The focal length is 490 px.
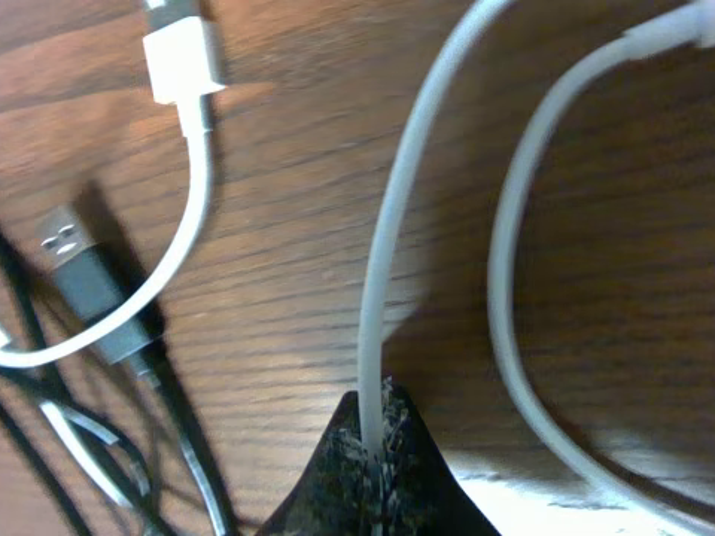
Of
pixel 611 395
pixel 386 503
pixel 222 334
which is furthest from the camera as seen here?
pixel 222 334

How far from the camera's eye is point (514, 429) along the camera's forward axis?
0.090 meters

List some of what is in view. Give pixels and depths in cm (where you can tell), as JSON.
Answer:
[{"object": "grey plug", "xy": [79, 244], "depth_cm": 11.8}, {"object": "white plug", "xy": [175, 63], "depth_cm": 10.0}, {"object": "white cable", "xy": [368, 328]}]

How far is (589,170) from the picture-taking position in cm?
7.6

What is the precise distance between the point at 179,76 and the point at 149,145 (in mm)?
20

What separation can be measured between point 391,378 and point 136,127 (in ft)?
0.267

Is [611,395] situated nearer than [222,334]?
Yes

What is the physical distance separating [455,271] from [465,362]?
18 mm

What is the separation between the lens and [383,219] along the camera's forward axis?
92 mm

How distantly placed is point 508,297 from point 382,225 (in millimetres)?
27

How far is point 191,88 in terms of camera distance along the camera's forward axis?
0.326 feet

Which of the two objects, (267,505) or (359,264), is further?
(267,505)

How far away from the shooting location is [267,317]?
0.108m

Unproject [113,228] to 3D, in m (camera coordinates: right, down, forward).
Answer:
(-0.061, -0.010, 0.122)

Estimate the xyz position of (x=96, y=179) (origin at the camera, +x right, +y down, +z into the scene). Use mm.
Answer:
(-66, -22, 121)

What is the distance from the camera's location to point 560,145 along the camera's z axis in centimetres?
7.7

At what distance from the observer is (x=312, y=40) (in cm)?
9.1

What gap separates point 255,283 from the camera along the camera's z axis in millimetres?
107
